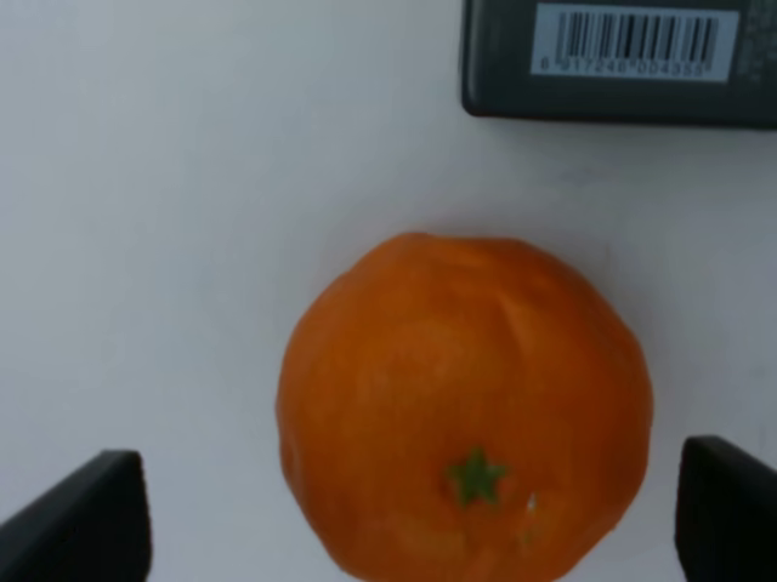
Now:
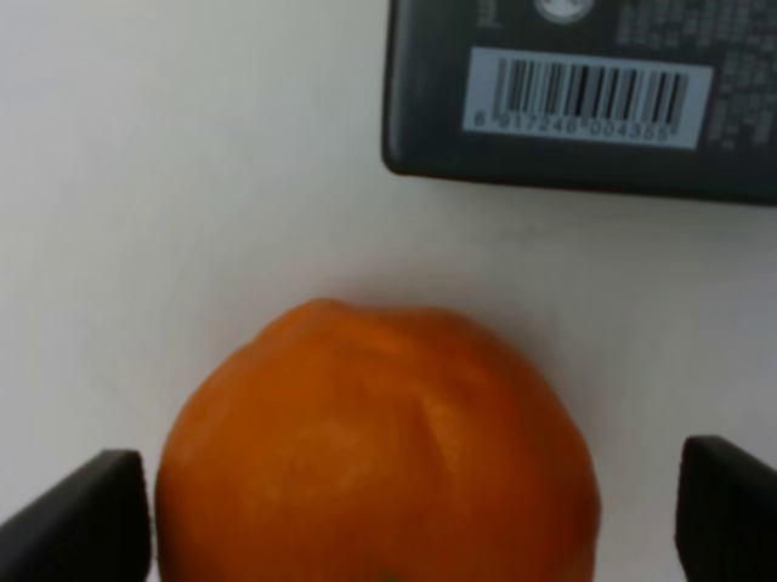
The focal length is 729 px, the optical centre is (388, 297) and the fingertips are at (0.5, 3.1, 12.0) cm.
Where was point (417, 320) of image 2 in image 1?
[493, 244]
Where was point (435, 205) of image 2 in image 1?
[504, 148]
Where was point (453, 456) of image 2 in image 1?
[529, 344]
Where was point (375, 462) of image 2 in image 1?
[466, 349]
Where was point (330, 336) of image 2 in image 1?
[423, 257]
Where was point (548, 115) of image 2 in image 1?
[602, 58]
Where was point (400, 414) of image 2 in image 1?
[485, 313]
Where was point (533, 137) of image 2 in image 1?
[590, 77]
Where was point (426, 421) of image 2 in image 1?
[507, 317]
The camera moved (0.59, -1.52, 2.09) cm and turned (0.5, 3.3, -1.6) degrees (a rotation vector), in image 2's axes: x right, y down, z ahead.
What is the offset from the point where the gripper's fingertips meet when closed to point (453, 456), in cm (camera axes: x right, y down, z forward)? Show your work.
Match in image 1: (529, 344)
Lens distortion: small
Without the rotation = (529, 344) rotated by (-0.5, -3.3, 1.6) degrees = (485, 353)
Disparity in y = 353 − 456 = -103 px
Pixels from centre = 353 − 297 = 56 px
Depth = (focal length × move down − pixels from centre × move ahead) / disparity = (729 × (-1.52) − 56 × 2.09) / (-103) = (-1108.08 − 117.04) / (-103) = -1225.12 / (-103) = 11.9 cm
Right of the camera = (x − centre x) × depth / focal length = (453 − 388) × 11.9 / 729 = 1.1 cm
Down from the camera = (y − centre y) × depth / focal length = (456 − 297) × 11.9 / 729 = 2.6 cm
Offset = (right, down, depth) − fingertips = (1.1, 2.6, 11.9) − (0.5, 3.1, 12.0) = (0.6, -0.5, -0.1) cm
Between the fingers? yes
